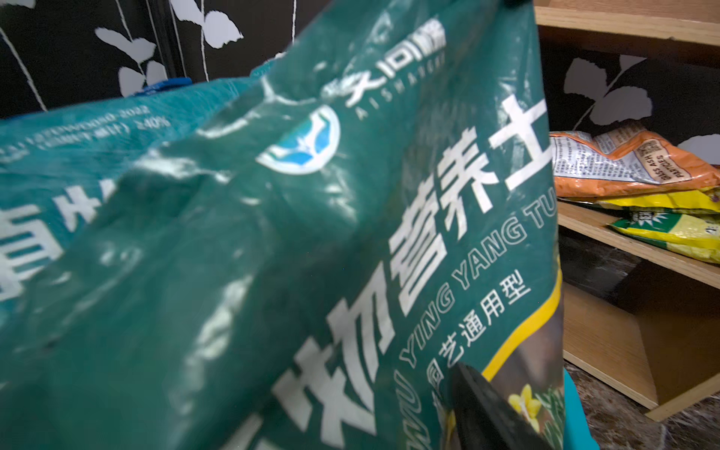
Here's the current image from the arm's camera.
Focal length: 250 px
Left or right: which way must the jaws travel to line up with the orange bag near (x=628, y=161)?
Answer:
I'm going with right.
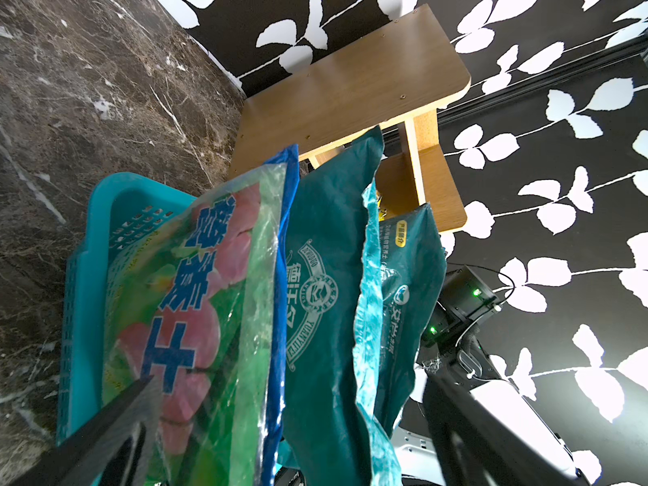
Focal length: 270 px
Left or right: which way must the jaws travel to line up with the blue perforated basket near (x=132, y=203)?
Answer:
I'm going with left.
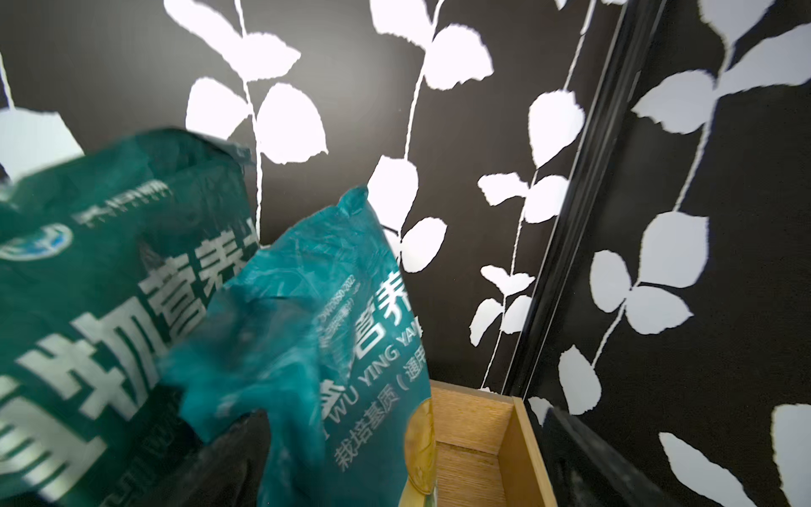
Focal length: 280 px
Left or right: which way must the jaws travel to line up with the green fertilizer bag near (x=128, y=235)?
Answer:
I'm going with left.
